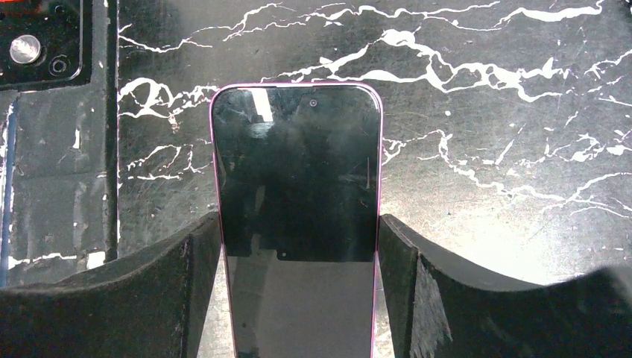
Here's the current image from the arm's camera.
<question>How far off is the spot at pixel x=140, y=335 from whoever took this picture? (Unit: inches) Reply in plain English.</question>
<answer>The depth is 3.0 inches.</answer>
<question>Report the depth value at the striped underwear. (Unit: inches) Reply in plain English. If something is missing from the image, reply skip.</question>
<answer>skip</answer>
<question>Can you see a phone?</question>
<answer>Yes.</answer>
